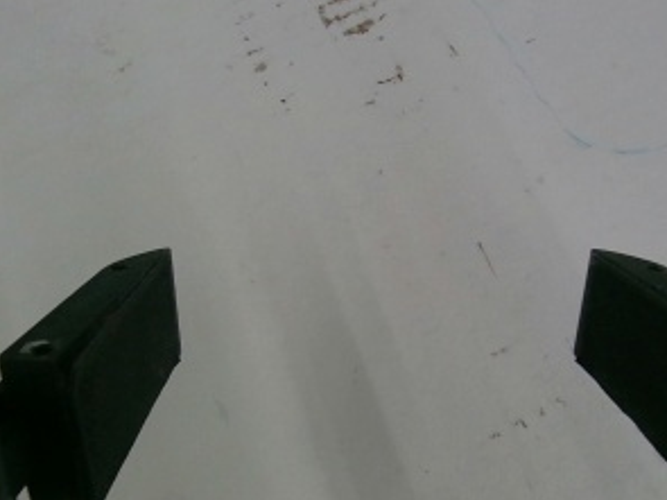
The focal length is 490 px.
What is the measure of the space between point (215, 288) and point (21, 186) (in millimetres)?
105

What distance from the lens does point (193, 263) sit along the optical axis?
0.688 ft

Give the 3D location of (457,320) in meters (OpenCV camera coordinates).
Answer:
(0.051, 0.029, 0.201)

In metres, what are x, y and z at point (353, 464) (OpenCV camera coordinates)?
(0.008, 0.081, 0.185)

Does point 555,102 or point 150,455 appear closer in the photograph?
point 150,455

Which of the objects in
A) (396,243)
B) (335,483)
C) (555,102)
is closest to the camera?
(335,483)

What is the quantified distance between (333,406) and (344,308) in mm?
38

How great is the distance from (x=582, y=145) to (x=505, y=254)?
66 mm

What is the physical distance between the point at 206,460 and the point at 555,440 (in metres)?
0.13

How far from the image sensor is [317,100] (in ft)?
0.77

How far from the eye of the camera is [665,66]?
0.777ft

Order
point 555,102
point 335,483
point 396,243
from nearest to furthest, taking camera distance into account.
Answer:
point 335,483
point 396,243
point 555,102

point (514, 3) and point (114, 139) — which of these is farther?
point (514, 3)

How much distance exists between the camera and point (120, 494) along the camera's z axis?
0.18 meters

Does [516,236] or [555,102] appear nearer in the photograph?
[516,236]

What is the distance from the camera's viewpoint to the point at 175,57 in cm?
24.2

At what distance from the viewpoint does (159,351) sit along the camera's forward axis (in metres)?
0.09

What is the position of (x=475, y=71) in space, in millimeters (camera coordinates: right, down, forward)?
(69, -87, 237)

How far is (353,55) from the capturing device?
0.24 meters

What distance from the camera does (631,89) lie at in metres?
0.23

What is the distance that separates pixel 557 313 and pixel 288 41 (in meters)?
0.18

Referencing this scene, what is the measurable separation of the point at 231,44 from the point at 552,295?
0.19 m

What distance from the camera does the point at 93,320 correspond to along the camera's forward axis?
7.2 cm
